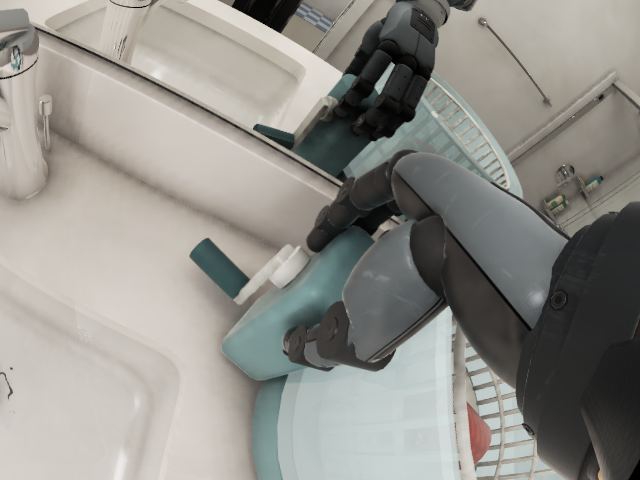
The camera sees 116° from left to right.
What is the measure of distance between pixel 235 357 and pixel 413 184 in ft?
0.647

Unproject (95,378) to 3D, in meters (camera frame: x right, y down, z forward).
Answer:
(-0.263, 0.163, 0.281)

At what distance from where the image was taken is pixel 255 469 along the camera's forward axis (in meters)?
0.210

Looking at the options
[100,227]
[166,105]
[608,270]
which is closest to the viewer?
[608,270]

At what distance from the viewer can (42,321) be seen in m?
0.260

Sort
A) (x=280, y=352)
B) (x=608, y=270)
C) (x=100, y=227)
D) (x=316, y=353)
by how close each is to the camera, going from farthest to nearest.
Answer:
(x=100, y=227) → (x=280, y=352) → (x=316, y=353) → (x=608, y=270)

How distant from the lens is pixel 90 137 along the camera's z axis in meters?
0.238

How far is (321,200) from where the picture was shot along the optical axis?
0.273m

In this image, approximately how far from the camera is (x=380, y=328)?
93 millimetres

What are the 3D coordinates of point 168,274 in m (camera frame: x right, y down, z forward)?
(-0.133, 0.030, 0.255)

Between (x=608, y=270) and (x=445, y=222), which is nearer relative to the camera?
(x=608, y=270)

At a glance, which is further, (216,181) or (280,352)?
(216,181)

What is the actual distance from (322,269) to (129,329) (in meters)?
0.173

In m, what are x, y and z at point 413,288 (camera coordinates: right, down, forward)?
(0.026, 0.013, 0.084)

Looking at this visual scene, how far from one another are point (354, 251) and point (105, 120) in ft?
0.799

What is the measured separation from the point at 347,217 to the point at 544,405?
0.478 feet

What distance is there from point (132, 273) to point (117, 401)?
0.608 ft

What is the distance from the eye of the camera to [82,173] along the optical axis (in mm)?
241

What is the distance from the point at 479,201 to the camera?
75 mm

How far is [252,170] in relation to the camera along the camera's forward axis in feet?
0.837

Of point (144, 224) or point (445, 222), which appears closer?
point (445, 222)

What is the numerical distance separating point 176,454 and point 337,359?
184 millimetres

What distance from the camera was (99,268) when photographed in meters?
0.218
